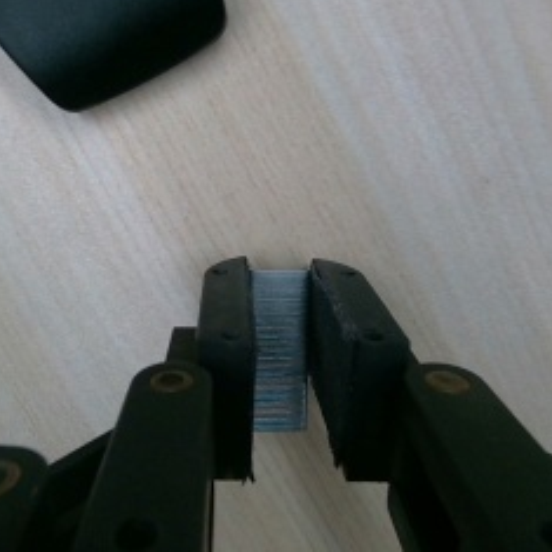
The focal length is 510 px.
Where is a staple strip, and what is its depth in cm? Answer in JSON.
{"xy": [278, 351], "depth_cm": 9.3}
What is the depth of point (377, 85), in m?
0.108
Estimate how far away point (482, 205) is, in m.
0.110
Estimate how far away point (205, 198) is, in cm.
11.2
